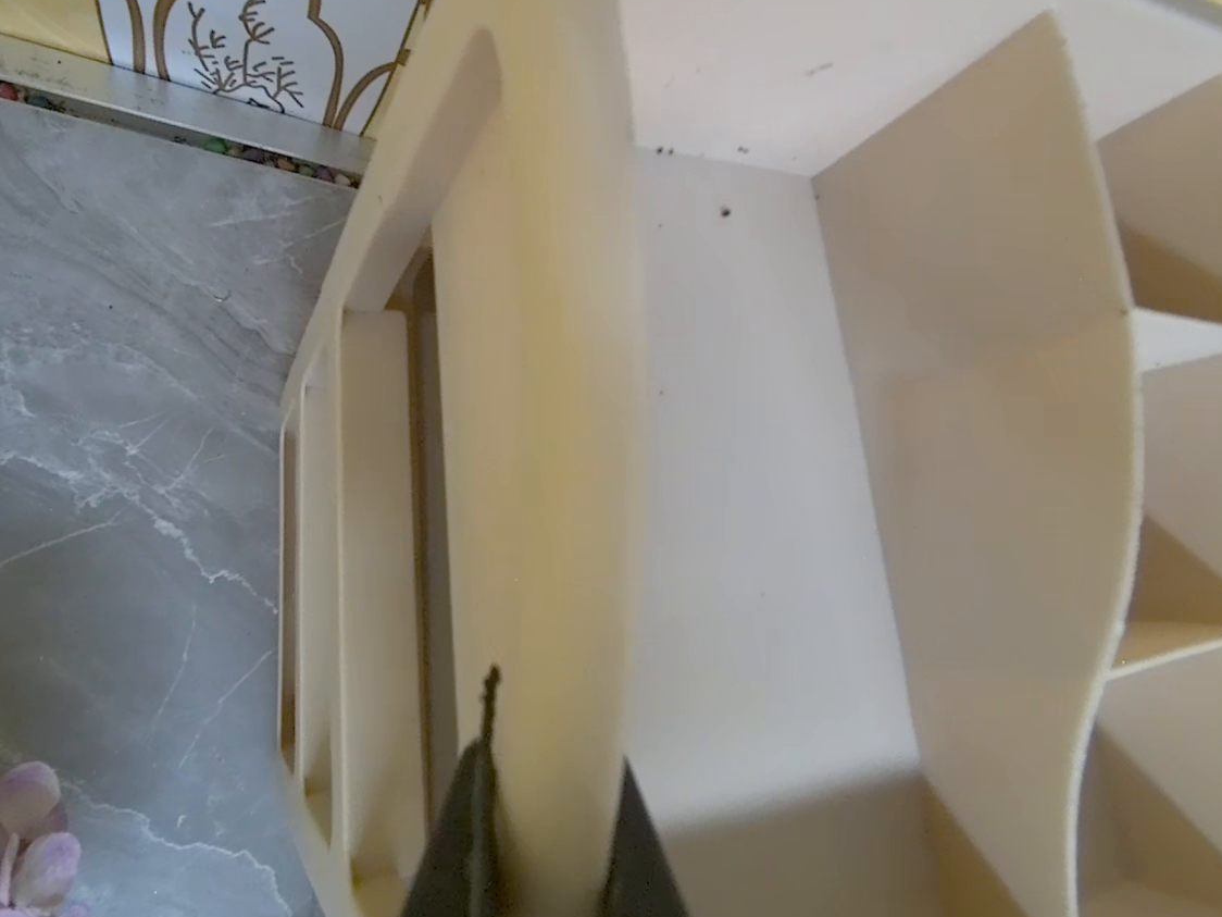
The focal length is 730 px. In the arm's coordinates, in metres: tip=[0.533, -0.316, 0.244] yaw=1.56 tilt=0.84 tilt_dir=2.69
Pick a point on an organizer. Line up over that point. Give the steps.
Organizer: at (881, 396)
Spot straight below the gripper: (378, 706)
Error right in the picture ~ 0.111 m
Error up in the picture ~ 0.067 m
Picture right, in the arm's axes = (cos(yaw), sin(yaw)) = (cos(1.56), sin(1.56)) = (0.011, 1.000)
Picture up, in the arm's axes = (-sin(yaw), cos(yaw)) = (-1.000, 0.011)
Move = error right * picture right + error up * picture up = 0.111 * (0.011, 1.000) + 0.067 * (-1.000, 0.011) = (-0.066, 0.112) m
New position = tip + move = (0.533, -0.316) + (-0.066, 0.112) = (0.467, -0.204) m
Distance to move = sqrt((-0.066)**2 + 0.112**2) = 0.130 m
Already lined up (within 0.02 m)? 0.130 >= 0.02, so no
